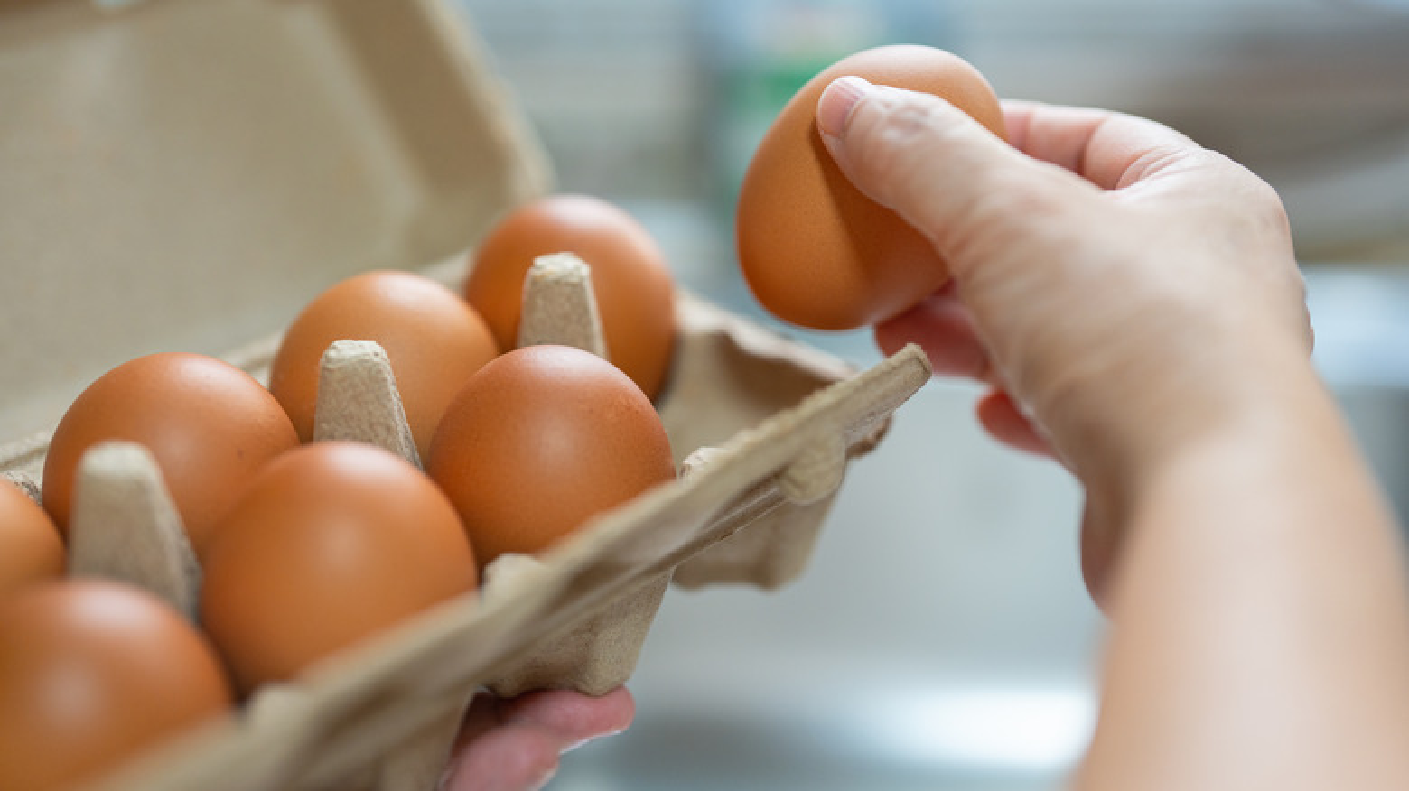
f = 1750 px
Measure the width of the brown egg located at (830, 215) from the image. Reply in plain English. -> My estimate is 1.6 inches.
How far away from the viewer does the brown egg located at (830, 215) sit? Reply in plain English. -> Roughly 12.5 inches from the viewpoint.
